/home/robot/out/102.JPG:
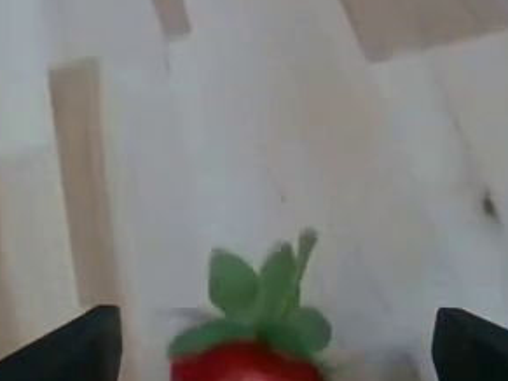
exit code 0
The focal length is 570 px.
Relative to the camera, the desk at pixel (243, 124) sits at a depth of 0.154 m.
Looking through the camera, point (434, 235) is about 0.136 m away.
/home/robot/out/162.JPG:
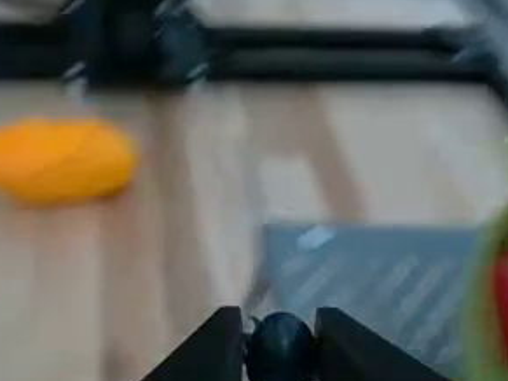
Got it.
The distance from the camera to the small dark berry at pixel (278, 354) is 0.100 m.
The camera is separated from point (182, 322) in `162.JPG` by 0.360 m.
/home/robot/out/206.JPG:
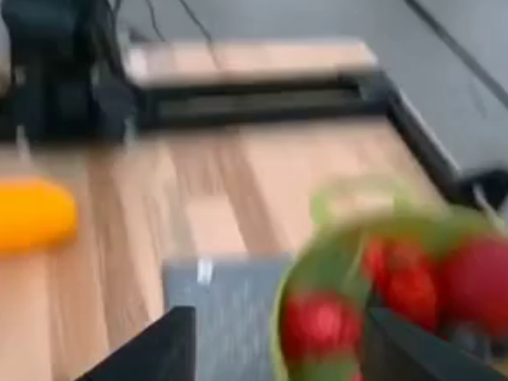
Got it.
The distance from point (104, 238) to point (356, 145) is 0.302 m.
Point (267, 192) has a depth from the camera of 0.573 m.
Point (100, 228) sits 0.510 m from the camera.
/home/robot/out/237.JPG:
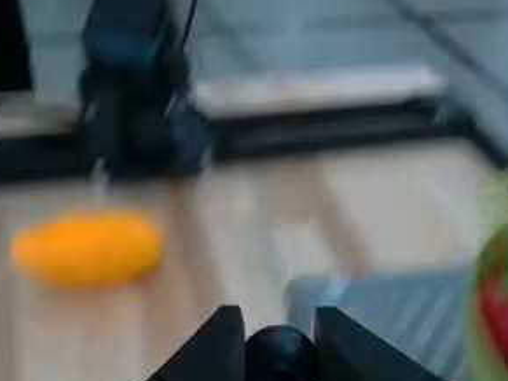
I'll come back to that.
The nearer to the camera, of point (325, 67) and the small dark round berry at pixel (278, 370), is the small dark round berry at pixel (278, 370).
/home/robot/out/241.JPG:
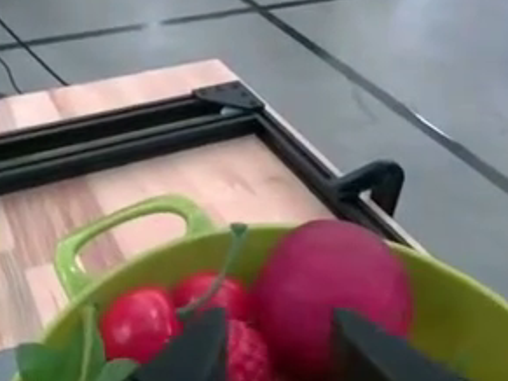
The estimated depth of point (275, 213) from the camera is 0.515 m.
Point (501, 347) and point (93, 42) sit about 2.890 m from each other.
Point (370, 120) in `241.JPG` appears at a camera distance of 2.365 m.
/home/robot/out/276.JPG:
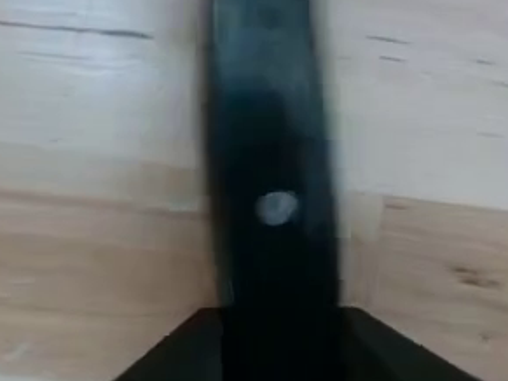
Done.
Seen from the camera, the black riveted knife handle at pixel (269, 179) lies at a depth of 0.095 m.
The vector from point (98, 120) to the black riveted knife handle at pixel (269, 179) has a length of 0.033 m.
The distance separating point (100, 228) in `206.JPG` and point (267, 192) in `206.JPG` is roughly 0.168 m.
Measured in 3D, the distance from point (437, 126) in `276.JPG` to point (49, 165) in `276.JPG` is 0.071 m.
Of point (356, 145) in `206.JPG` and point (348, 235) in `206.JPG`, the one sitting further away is point (356, 145) in `206.JPG`.
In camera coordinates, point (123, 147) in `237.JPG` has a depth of 0.559 m.
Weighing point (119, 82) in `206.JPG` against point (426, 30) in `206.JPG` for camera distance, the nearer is point (119, 82) in `206.JPG`.
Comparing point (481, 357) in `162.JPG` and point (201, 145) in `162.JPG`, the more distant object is point (201, 145) in `162.JPG`.
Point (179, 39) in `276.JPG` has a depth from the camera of 0.103 m.
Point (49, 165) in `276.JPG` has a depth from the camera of 0.101 m.
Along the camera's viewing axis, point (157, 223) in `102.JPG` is 0.142 m out.
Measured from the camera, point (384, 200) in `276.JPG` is 0.107 m away.
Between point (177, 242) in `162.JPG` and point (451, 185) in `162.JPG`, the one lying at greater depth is point (451, 185) in `162.JPG`.
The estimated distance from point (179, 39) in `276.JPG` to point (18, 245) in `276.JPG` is 0.047 m.
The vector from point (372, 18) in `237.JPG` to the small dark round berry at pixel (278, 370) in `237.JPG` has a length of 3.330 m.
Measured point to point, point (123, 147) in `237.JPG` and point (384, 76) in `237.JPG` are 0.375 m apart.
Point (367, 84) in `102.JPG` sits 0.158 m from the camera.
